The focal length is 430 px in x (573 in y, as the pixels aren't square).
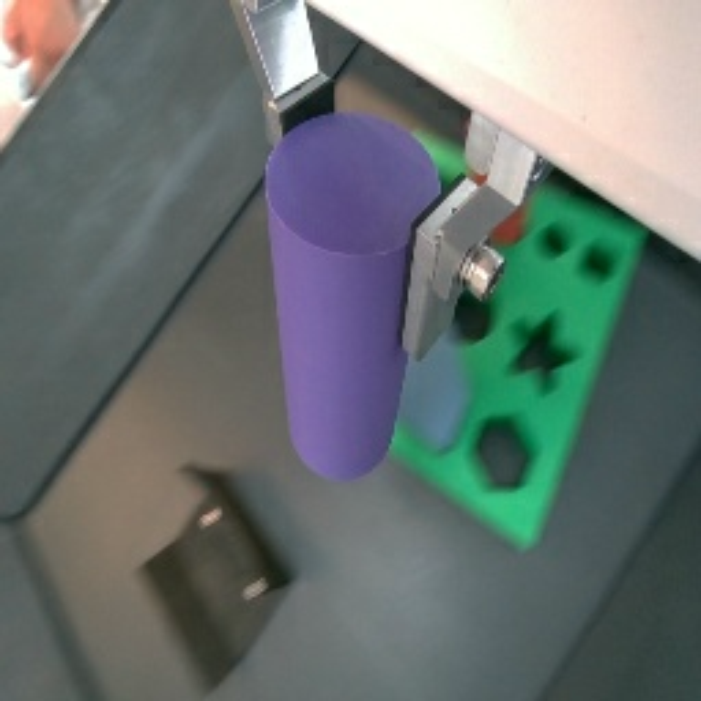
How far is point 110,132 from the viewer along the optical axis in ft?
1.574

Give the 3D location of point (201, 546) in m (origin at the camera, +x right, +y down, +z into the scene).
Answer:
(-0.151, 0.157, 0.455)

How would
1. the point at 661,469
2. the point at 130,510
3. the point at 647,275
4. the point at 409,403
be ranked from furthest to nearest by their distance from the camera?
the point at 130,510
the point at 647,275
the point at 661,469
the point at 409,403

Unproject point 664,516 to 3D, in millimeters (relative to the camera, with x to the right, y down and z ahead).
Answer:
(273, 105, 359)

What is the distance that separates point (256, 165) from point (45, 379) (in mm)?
317

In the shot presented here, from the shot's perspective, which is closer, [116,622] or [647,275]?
[647,275]

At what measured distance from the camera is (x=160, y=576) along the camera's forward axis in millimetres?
437

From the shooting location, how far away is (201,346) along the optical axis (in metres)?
0.515

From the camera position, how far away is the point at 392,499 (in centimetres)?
42.3

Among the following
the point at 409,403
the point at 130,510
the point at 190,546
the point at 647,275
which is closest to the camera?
the point at 409,403

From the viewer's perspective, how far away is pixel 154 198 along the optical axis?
504 mm

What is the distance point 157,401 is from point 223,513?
0.171 m

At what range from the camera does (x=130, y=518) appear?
1.608 feet

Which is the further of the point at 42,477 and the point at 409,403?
the point at 42,477

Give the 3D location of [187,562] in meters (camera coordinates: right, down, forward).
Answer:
(-0.166, 0.170, 0.454)

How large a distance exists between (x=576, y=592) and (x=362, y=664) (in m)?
0.197

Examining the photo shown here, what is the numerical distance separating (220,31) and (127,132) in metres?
0.140

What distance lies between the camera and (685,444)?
0.372m

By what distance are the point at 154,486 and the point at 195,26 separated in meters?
0.401

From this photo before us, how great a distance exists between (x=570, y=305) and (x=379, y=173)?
1.046 ft

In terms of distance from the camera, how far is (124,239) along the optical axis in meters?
0.502

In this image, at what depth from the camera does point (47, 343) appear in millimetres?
496

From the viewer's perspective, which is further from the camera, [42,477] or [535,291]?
[42,477]
